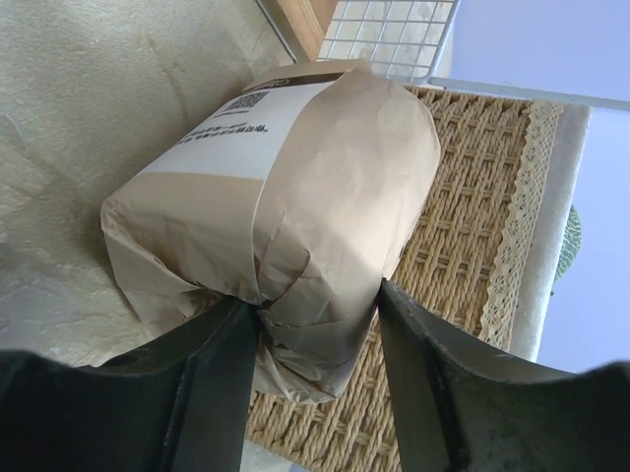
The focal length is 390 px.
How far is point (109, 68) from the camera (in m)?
0.129
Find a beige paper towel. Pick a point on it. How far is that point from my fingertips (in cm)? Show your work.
Where the fingertips would meet: pixel (319, 288), depth ≈ 14.9 cm
Beige paper towel: pixel (276, 187), depth ≈ 10.6 cm
Forward = object depth - fingertip depth = 10.6 - 14.9 = -4.3 cm
Right of the fingertips ≈ -1.1 cm
Down from the fingertips ≈ -3.3 cm
Total distance = √(forward² + right² + down²) = √((-4.3)² + (-1.1)² + (-3.3)²) = 5.5 cm
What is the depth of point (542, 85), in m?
0.625
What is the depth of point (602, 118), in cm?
62.3
